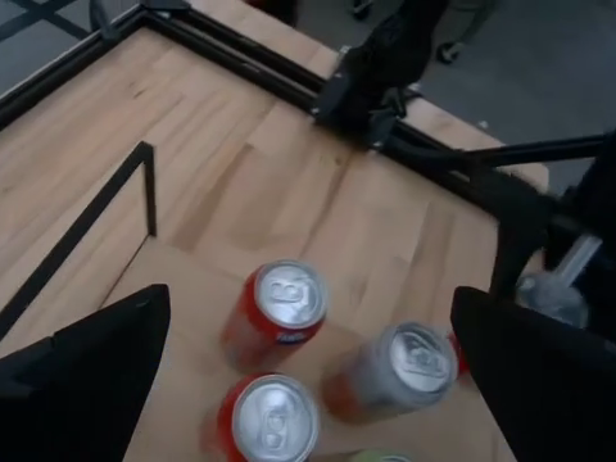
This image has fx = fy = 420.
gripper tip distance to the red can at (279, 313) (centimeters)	18.5
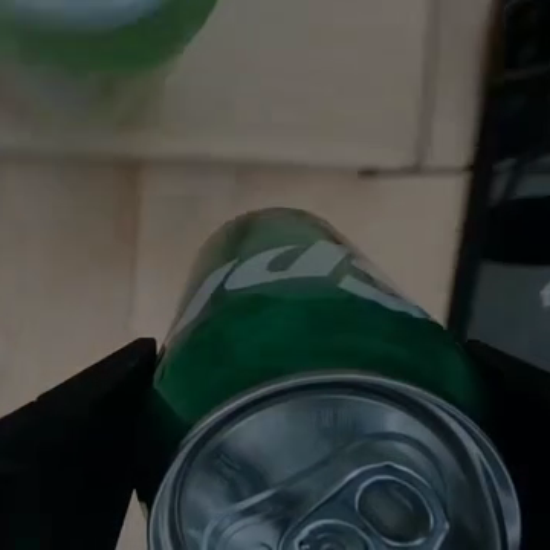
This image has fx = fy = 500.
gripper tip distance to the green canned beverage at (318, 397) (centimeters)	3.6
